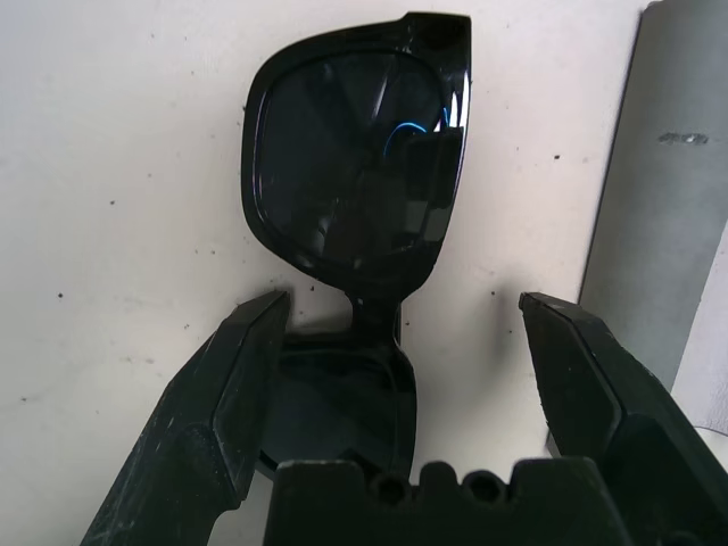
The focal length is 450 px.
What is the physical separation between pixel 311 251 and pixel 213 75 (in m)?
0.05

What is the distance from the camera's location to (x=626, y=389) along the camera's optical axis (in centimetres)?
8.1

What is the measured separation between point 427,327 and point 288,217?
0.179 feet

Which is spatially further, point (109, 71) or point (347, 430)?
point (347, 430)

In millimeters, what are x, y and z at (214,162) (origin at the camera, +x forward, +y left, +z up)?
(107, 35, 27)

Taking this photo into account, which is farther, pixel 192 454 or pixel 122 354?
pixel 122 354

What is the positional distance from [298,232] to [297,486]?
66mm

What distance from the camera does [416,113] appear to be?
0.11 meters

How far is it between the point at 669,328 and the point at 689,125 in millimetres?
55

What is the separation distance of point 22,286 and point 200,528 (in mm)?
76

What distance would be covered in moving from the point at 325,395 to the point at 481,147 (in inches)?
3.15

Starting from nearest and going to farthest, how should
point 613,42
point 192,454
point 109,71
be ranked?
point 192,454
point 109,71
point 613,42

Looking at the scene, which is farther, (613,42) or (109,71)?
(613,42)

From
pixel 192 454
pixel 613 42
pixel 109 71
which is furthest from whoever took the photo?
pixel 613 42

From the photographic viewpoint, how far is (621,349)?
9.2 centimetres

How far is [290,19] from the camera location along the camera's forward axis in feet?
0.33

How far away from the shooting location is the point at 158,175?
106 millimetres

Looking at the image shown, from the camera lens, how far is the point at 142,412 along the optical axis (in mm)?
126

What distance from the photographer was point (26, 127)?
0.10 metres

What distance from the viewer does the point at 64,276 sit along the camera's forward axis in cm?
10.9

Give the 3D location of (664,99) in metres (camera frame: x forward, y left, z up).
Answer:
(0.116, -0.080, 0.046)

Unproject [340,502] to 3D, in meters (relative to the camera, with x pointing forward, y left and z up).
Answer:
(0.058, 0.002, -0.030)

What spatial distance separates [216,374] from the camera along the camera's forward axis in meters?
0.08
